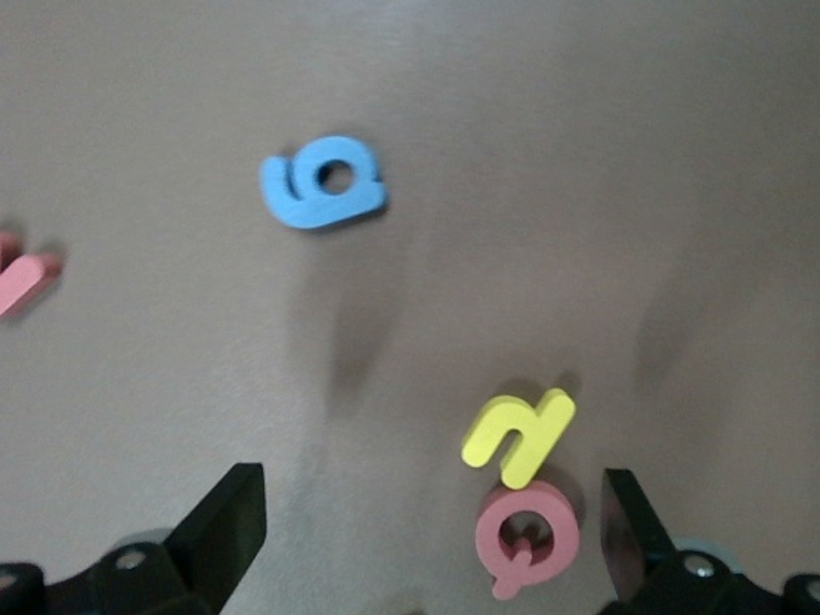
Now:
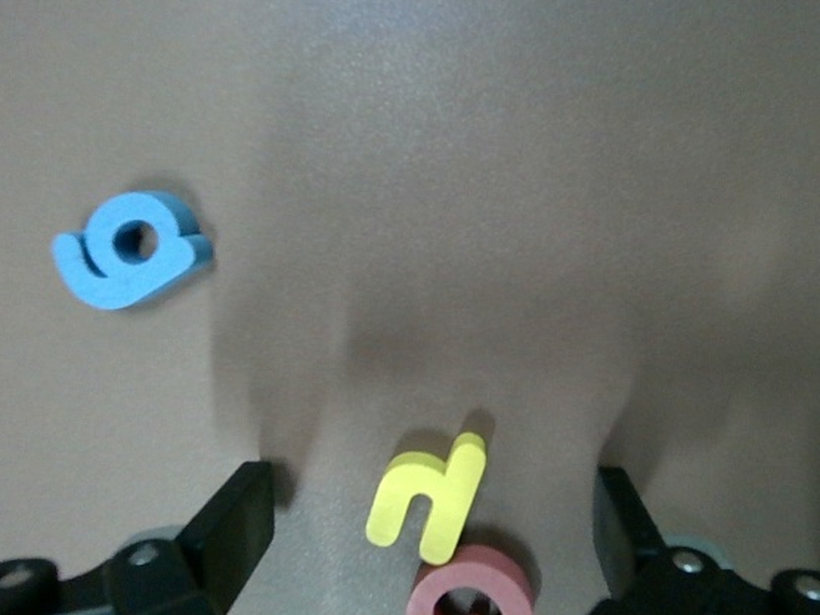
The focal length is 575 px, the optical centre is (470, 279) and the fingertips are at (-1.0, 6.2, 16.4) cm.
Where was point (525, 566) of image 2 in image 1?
[576, 504]
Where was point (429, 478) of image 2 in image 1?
[524, 417]
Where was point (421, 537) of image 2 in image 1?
[507, 464]
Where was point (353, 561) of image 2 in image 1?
[438, 478]
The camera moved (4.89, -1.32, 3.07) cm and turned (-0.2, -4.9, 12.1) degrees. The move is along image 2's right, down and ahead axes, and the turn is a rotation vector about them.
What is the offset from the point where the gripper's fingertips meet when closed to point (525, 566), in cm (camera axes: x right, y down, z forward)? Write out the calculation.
Same point in image 1: (576, 504)
Lens distortion: small
Corrected for the turn = (576, 504) rotated by (0.2, 4.9, -12.1) degrees = (673, 474)
Disparity in x = 673 - 525 = 148 px
Pixels from centre = 673 - 470 = 203 px
Depth = (focal length * move right - pixels from centre * move ahead) / disparity = (575 * 4.89 - 203 * 3.07) / 148 = (2811.75 - 623.21) / 148 = 2188.54 / 148 = 14.8 cm
Right of the camera = (x - centre x) * depth / focal length = (525 - 470) * 14.8 / 575 = 1.4 cm
Down from the camera = (y - centre y) * depth / focal length = (566 - 279) * 14.8 / 575 = 7.4 cm
From the fingertips = (right, down, depth) - fingertips = (1.4, 7.4, 14.8) - (-1.0, 6.2, 16.4) = (2.4, 1.2, -1.6) cm
Would closing now pinch that exact spot? maybe
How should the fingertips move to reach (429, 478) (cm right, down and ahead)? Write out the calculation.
Same point in image 1: (524, 417)
Lens distortion: small
Corrected for the turn = (524, 417) rotated by (0.2, 4.9, -12.1) degrees = (602, 397)
Disparity in x = 602 - 429 = 173 px
Pixels from centre = 602 - 470 = 132 px
Depth = (focal length * move right - pixels from centre * move ahead) / disparity = (575 * 4.89 - 132 * 3.07) / 173 = (2811.75 - 405.24) / 173 = 2406.51 / 173 = 13.9 cm
Right of the camera = (x - centre x) * depth / focal length = (429 - 470) * 13.9 / 575 = -1.0 cm
Down from the camera = (y - centre y) * depth / focal length = (478 - 279) * 13.9 / 575 = 4.8 cm
From the fingertips = (right, down, depth) - fingertips = (-1.0, 4.8, 13.9) - (-1.0, 6.2, 16.4) = (0.0, -1.4, -2.5) cm
Would closing now pinch that exact spot? maybe
